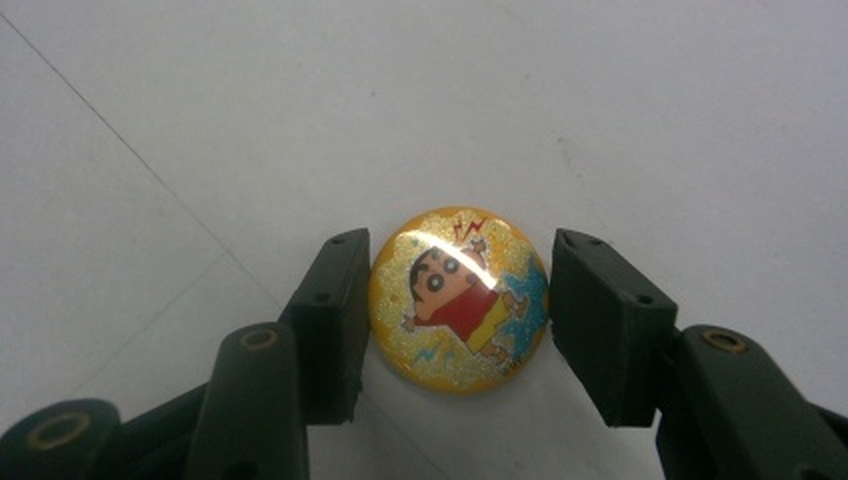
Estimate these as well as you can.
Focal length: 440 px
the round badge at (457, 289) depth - 8.6cm
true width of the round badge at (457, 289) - 3.6cm
